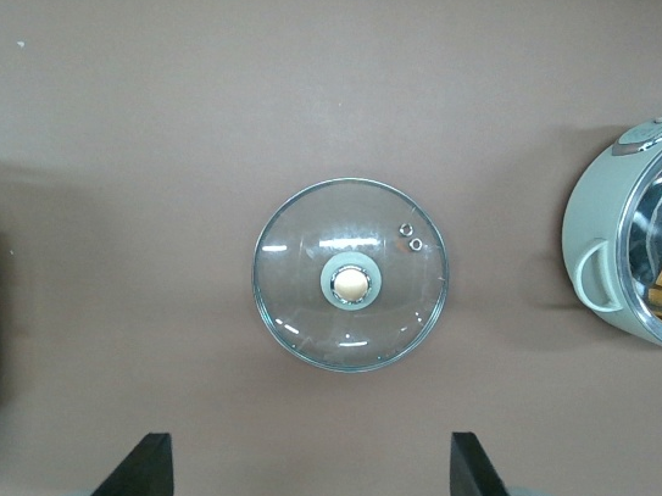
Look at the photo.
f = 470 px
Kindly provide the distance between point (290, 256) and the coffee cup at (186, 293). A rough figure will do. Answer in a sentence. I can't see the coffee cup here.
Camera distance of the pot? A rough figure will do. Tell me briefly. Somewhere near 0.47 m.
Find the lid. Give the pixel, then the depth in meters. (350, 274), 0.53 m
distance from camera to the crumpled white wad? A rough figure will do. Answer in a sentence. I'd need a view that shows the crumpled white wad, and this one doesn't.
